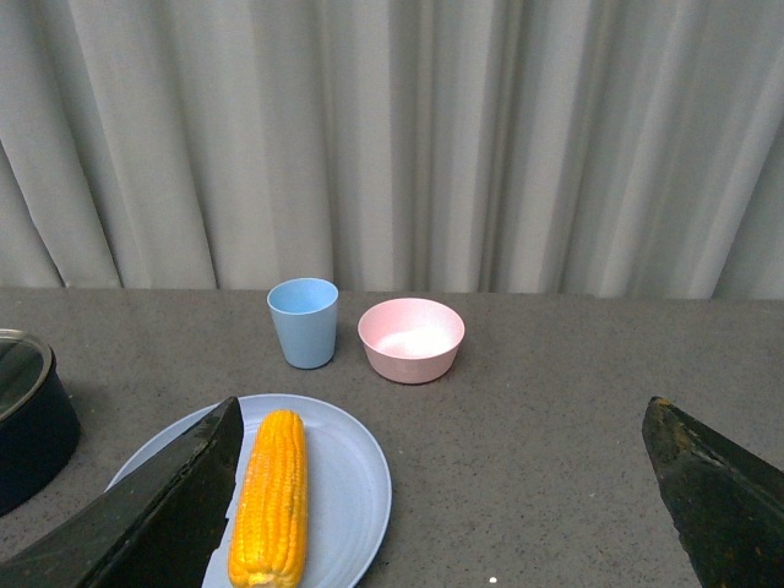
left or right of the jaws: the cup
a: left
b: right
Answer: a
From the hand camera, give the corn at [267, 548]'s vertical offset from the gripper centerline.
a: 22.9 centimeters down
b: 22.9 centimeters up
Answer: a
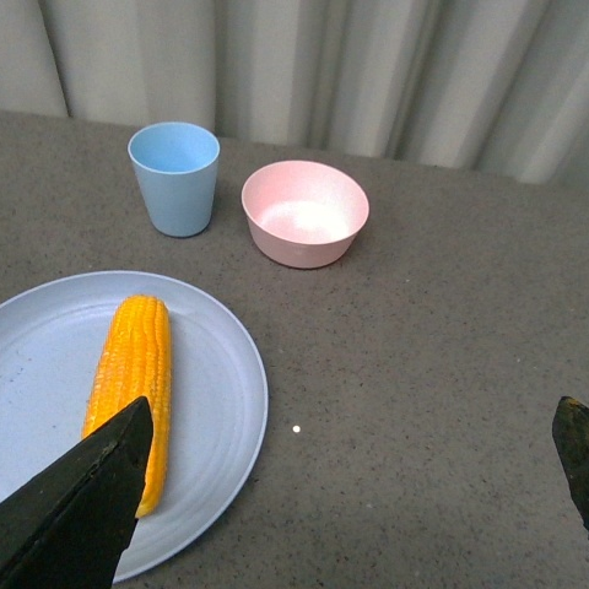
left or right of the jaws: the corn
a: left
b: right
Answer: a
